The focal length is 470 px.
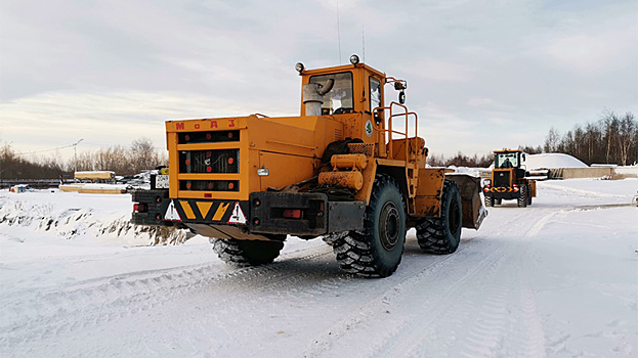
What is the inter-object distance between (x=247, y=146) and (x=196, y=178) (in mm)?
846

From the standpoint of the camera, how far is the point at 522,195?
2119 centimetres

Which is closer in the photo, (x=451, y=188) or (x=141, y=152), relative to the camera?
(x=451, y=188)

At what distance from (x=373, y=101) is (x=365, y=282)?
9.77 ft

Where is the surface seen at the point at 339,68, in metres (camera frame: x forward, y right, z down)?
(7.33, 0.32, -1.74)

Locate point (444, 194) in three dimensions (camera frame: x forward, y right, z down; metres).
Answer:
(8.45, 2.28, 0.29)

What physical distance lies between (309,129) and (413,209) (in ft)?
8.67

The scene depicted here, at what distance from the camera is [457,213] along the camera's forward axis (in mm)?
9086

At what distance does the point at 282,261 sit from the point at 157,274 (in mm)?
2120

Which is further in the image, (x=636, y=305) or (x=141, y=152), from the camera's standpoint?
(x=141, y=152)

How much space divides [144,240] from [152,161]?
186ft

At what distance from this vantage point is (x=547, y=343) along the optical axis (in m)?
3.81

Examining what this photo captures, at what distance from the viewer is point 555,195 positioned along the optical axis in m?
30.9

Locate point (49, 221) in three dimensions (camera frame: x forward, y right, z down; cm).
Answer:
(2000, -1151, 182)

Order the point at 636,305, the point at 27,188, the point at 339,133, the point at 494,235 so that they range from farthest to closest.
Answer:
the point at 27,188, the point at 494,235, the point at 339,133, the point at 636,305

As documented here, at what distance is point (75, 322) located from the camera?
4.29 meters

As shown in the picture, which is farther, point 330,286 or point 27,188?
point 27,188

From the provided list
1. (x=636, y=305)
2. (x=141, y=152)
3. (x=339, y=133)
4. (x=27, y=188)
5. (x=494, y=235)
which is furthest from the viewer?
(x=141, y=152)

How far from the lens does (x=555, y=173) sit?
55156 mm

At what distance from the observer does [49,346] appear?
12.2ft

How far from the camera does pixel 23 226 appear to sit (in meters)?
20.5

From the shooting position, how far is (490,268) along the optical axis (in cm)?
693

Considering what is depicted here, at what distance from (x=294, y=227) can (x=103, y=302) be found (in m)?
2.15
